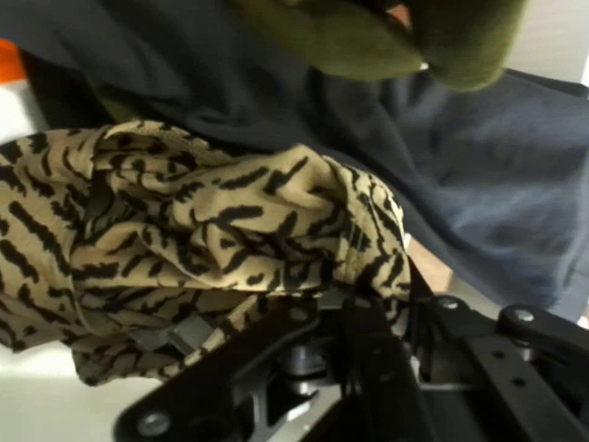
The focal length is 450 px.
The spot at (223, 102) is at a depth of fifteen centimetres.
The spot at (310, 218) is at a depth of fourteen centimetres.
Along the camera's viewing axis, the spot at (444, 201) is seventeen centimetres out.
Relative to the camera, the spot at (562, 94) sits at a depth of nineteen centimetres.
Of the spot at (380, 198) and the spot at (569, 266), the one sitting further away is the spot at (569, 266).
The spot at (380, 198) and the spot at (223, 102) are six centimetres apart.
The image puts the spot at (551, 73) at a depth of twenty-one centimetres.
